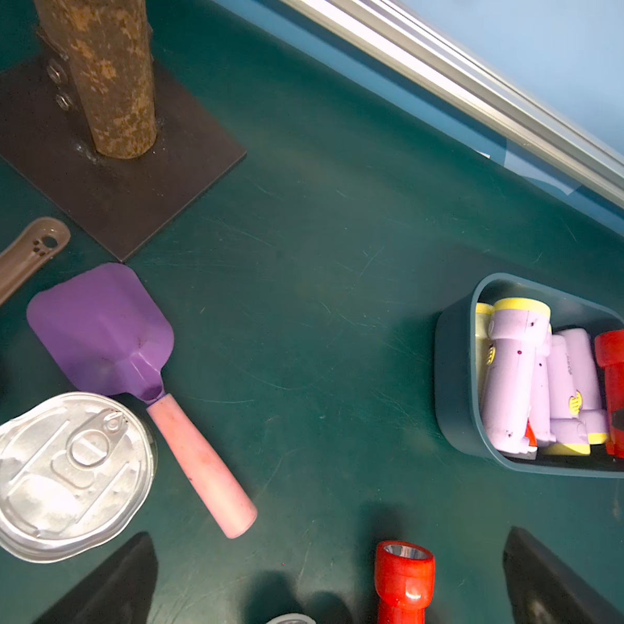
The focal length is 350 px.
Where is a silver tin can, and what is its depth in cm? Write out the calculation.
Location: (63, 474)
Edge pixels: (27, 412), (100, 544)
Apparent size = √((100 - 27)² + (544 - 412)²) = 151 px
Physical size ≈ 7.2 cm
Distance = focal length × physical size / apparent size = 350 × 7.2 / 151 = 16.7 cm
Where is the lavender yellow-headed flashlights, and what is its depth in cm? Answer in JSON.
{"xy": [510, 373], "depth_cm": 29.2}
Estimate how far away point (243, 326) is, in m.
0.284
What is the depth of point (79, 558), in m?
0.216
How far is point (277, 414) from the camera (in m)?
0.281
